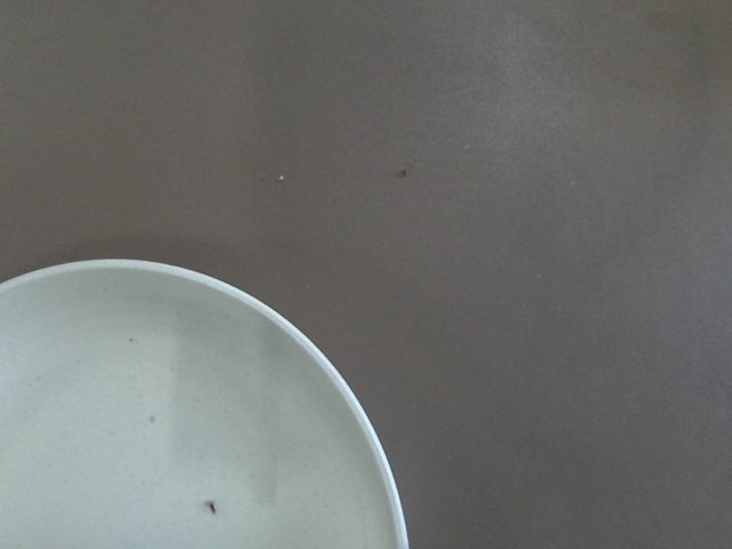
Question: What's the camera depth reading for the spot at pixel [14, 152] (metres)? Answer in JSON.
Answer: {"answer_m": 0.223}

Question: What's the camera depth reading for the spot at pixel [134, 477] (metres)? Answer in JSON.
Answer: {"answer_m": 0.190}

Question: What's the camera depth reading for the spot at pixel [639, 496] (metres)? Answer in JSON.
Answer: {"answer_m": 0.177}

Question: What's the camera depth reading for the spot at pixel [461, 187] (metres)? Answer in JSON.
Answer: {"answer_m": 0.199}

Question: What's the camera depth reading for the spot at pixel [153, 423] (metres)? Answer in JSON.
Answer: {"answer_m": 0.191}

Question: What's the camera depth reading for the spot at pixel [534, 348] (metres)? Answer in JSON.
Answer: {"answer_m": 0.188}

